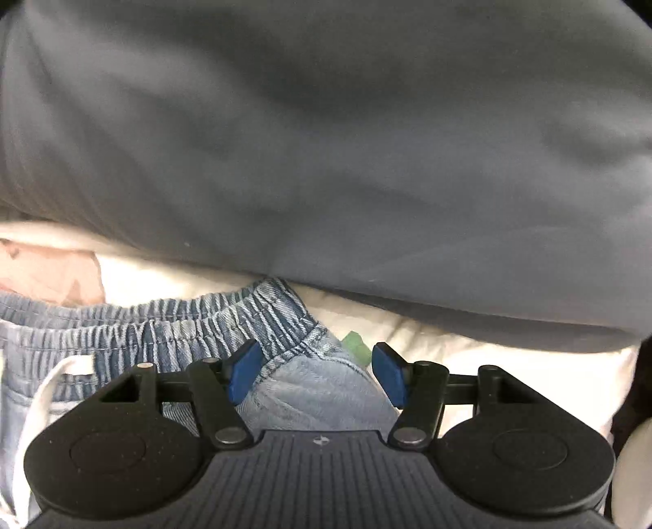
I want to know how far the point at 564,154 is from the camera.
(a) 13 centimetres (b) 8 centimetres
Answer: b
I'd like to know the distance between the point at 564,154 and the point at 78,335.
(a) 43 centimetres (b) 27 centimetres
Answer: b
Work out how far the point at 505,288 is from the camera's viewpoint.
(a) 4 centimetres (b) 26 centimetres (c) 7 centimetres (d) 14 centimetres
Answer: d
